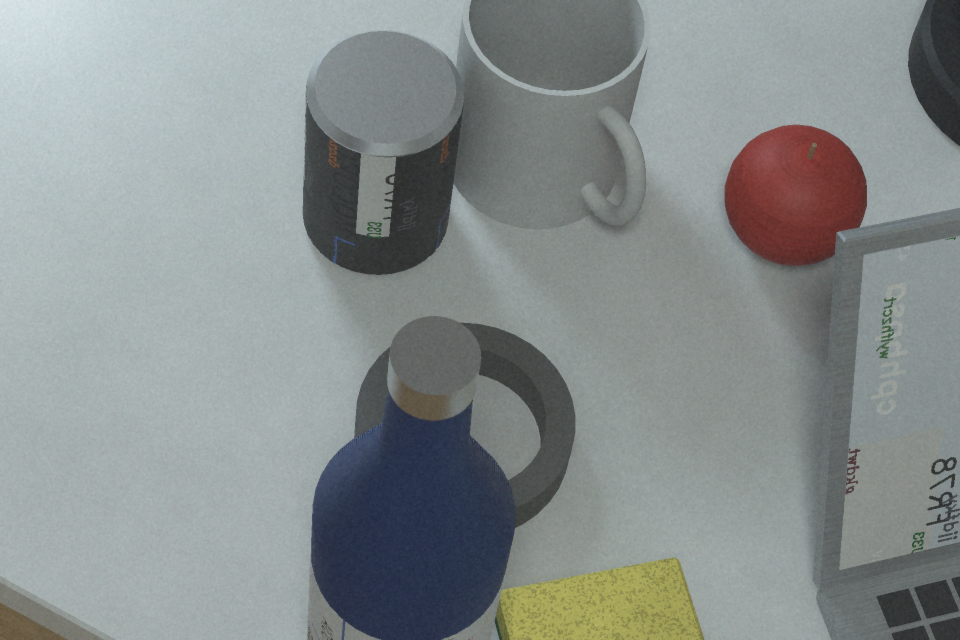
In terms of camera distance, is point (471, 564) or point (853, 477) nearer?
point (471, 564)

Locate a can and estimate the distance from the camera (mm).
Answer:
(380, 150), 973 mm

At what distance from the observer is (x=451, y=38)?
3.766 ft

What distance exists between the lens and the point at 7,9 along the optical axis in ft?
3.71

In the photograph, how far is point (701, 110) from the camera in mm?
1137

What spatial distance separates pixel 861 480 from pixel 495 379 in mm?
190

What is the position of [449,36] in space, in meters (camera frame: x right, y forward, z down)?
(-0.016, 1.149, -0.153)

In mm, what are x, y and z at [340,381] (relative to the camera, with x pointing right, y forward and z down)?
(-68, 1031, 30)

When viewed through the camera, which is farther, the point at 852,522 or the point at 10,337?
the point at 10,337

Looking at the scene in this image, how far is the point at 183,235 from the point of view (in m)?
1.07

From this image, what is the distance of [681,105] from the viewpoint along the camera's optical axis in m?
1.14

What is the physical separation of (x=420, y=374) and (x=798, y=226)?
0.40 meters

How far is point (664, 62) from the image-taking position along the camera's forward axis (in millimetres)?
1152

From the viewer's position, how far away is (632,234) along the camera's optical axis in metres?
1.09

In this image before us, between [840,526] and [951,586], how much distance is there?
68 millimetres

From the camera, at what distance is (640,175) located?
3.319 ft

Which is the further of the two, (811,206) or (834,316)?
(811,206)

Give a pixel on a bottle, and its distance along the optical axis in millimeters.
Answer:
(413,507), 745 millimeters

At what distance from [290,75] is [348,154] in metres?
0.16
